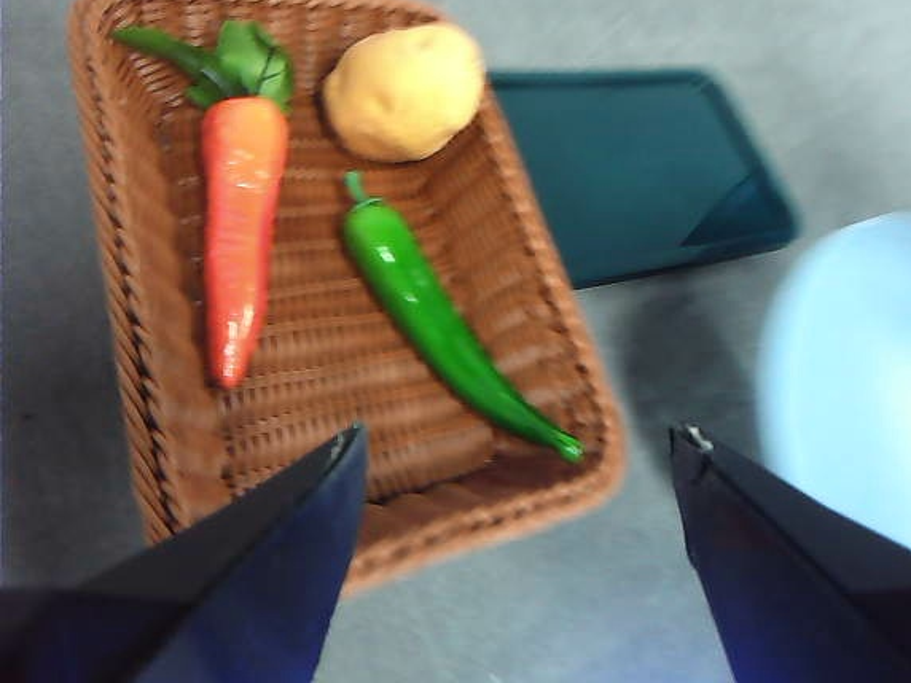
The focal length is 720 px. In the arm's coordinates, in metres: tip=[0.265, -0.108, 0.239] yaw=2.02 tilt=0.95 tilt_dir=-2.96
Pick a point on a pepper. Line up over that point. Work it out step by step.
Pepper: pixel (379, 241)
Where the gripper would land: (338, 634)
Error right in the image ~ -0.009 m (as if seen from straight overhead; perspective puts the point's pixel right of the landing spot)
Error up in the image ~ 0.168 m
Image right, in the arm's axes = (cos(yaw), sin(yaw)) = (cos(2.02), sin(2.02)) = (-0.434, 0.901)
Image up, in the arm's axes = (-sin(yaw), cos(yaw)) = (-0.901, -0.434)
Move = error right * image right + error up * image up = -0.009 * (-0.434, 0.901) + 0.168 * (-0.901, -0.434) = (-0.147, -0.081) m
New position = tip + move = (0.265, -0.108) + (-0.147, -0.081) = (0.118, -0.189) m
Length of the move = sqrt((-0.147)**2 + (-0.081)**2) = 0.168 m
Lined up before moving (within 0.02 m)? 0.168 >= 0.02, so no
